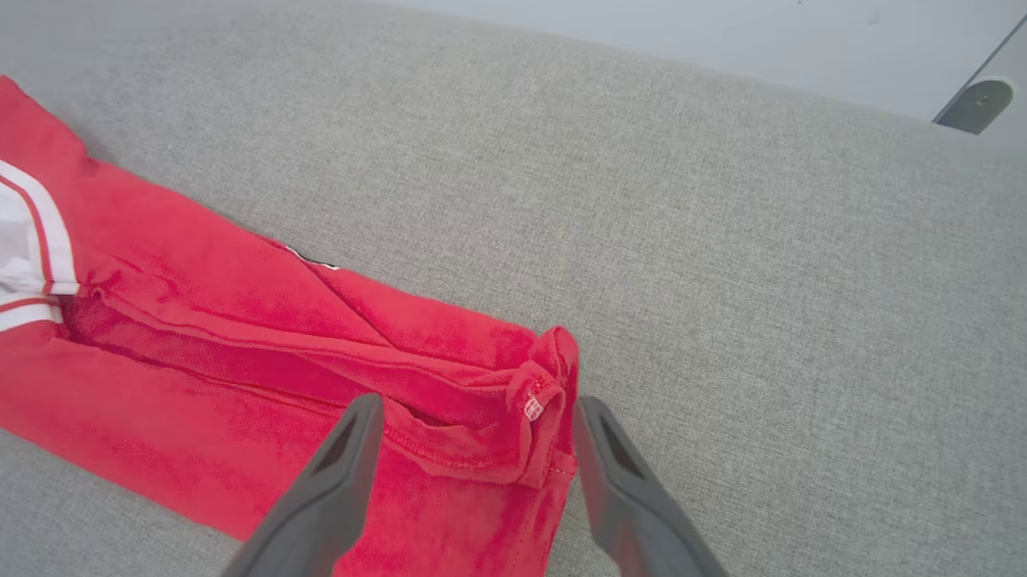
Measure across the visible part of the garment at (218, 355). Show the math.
Real span ≈ 13.6 cm
Endpoints: (153, 500), (271, 239)
Apparent span = √((271 − 153)² + (500 − 239)²) = 286 px
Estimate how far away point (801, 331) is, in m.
0.229
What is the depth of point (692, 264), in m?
0.246
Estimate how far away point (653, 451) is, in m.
0.210
